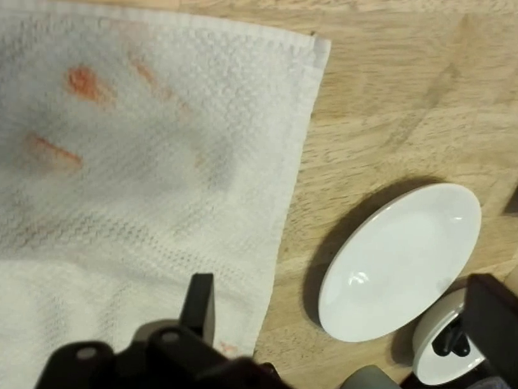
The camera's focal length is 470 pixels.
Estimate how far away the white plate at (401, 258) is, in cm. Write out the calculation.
True span ≈ 16.8 cm
Edge pixels: (328, 332), (469, 191)
Apparent span = √((469 − 328)² + (332 − 191)²) = 199 px
Distance from the camera = focal length × true span / apparent span = 470 × 16.8 / 199 = 39.7 cm
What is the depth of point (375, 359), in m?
0.521
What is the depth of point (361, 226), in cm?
35.1
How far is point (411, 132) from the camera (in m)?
0.341
